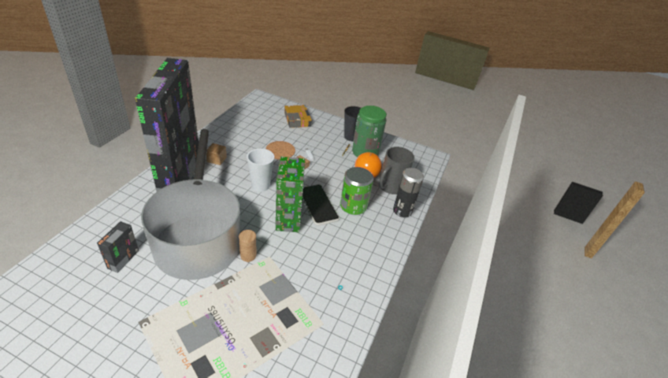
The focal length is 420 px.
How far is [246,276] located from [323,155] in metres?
0.491

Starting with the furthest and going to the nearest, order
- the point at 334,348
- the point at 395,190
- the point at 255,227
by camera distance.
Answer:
the point at 395,190 → the point at 255,227 → the point at 334,348

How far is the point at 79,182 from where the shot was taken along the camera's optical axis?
2.330m

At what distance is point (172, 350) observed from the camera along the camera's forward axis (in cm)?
78.1

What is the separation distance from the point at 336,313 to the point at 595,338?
1.659 meters

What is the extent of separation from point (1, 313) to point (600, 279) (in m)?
2.488

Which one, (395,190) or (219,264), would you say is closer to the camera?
(219,264)

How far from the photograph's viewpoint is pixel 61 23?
2072 millimetres

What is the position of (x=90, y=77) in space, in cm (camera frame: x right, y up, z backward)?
(-135.1, 62.0, -233.5)

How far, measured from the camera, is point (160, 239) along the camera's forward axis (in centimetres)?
96.9

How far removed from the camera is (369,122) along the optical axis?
1.194m

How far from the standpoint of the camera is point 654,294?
217.4 centimetres

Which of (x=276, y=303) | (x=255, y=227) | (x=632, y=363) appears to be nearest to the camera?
(x=276, y=303)

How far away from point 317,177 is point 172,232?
0.417 m

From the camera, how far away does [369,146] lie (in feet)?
4.080

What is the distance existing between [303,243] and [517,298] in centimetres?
149.0

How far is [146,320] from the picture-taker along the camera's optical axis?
0.821 m

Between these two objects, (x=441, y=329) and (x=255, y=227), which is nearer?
(x=441, y=329)

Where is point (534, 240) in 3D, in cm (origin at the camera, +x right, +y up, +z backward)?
(113.3, -29.2, -237.4)

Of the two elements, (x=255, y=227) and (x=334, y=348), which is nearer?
(x=334, y=348)

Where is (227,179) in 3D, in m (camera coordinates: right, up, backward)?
(-0.293, 0.027, -1.153)

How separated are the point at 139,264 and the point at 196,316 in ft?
0.624

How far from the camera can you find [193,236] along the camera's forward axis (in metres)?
0.984
